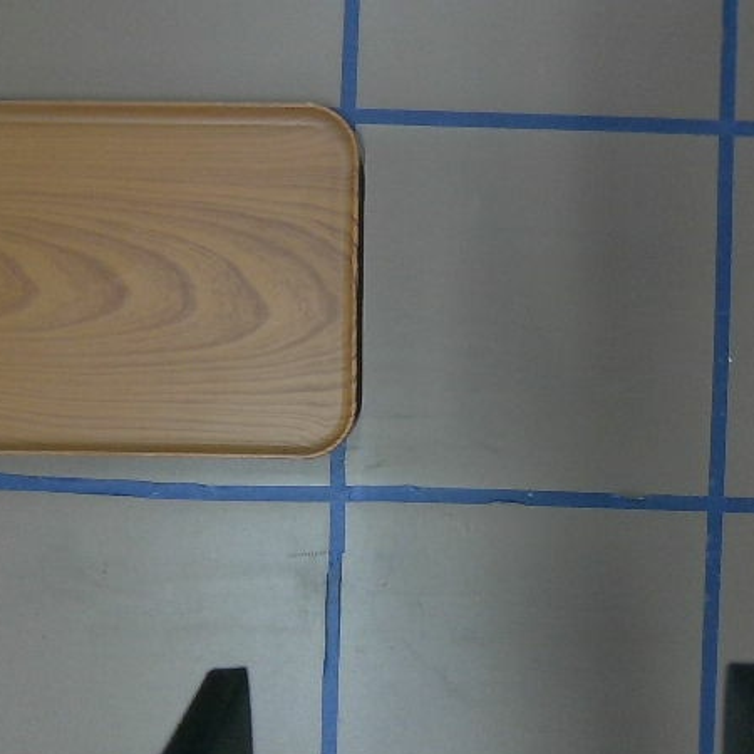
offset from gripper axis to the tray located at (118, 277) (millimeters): 207 left, 103 up
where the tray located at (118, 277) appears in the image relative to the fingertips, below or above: above
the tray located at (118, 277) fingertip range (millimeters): 419
